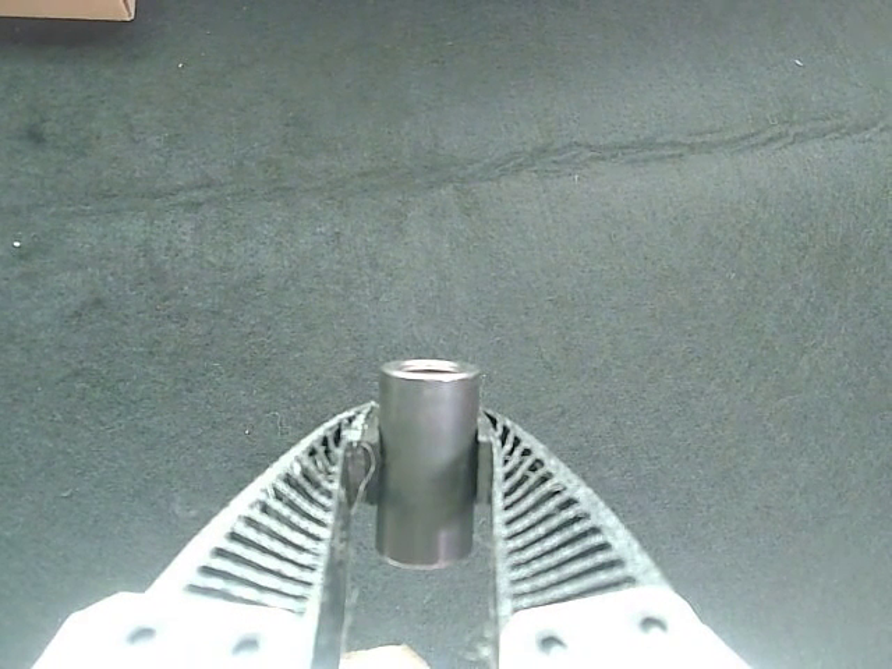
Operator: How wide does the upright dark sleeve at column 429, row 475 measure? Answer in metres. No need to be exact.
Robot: 0.02 metres
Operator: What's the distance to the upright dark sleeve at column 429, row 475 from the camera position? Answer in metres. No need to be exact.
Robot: 0.12 metres
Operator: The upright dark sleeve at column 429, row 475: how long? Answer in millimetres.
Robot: 40 millimetres
